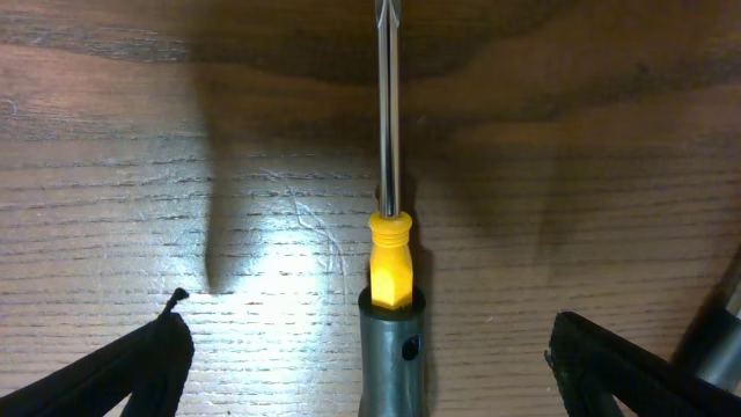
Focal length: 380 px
In the camera on the hand, the screwdriver located at (391,302) is how much up or down from the gripper center line in centimeters?
1.0 cm up.
left/right distance from the fingertips to the screwdriver located at (391,302)
(Unit: centimeters)
0.6 cm right.
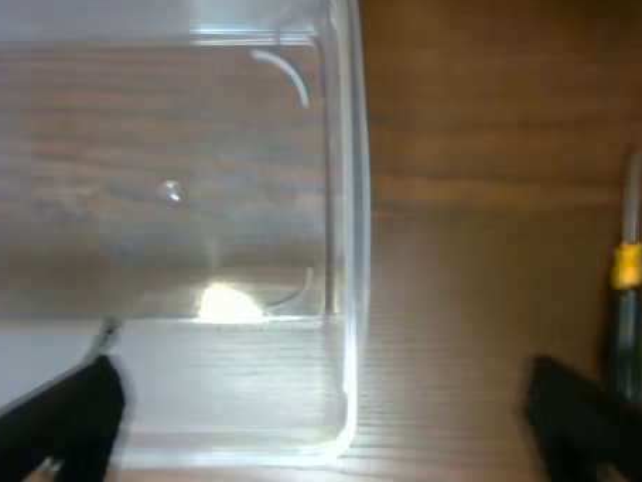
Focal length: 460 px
left/right distance from the fingertips to the screwdriver located at (625,325)
a: 16.8 cm right
b: 16.8 cm left
a
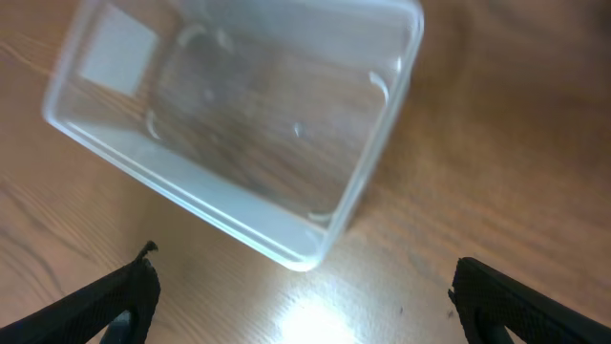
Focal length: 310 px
left/right distance from the fingertips to the container located at (232,96)
a: 8.1 cm left
b: 8.1 cm right
a
